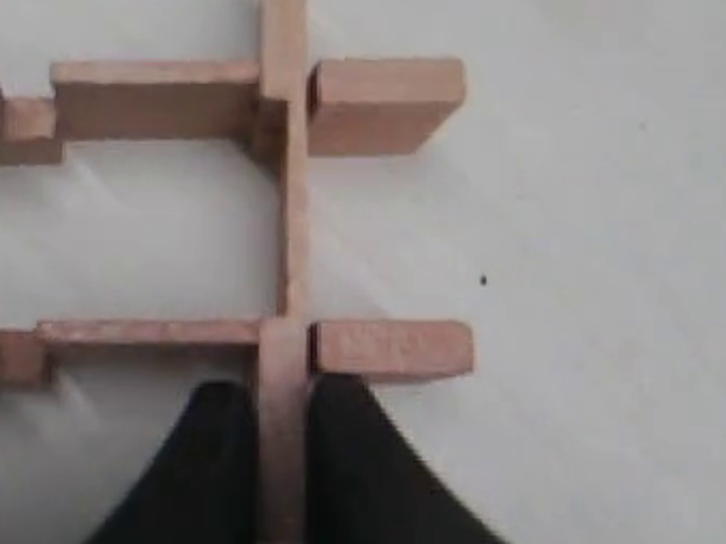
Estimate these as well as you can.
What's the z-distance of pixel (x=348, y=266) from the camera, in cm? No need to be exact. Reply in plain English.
15 cm or so.
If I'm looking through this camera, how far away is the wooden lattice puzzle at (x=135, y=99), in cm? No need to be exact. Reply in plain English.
About 13 cm from the camera.
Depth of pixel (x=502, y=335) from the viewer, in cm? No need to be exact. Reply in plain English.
The camera is 15 cm from pixel (x=502, y=335).
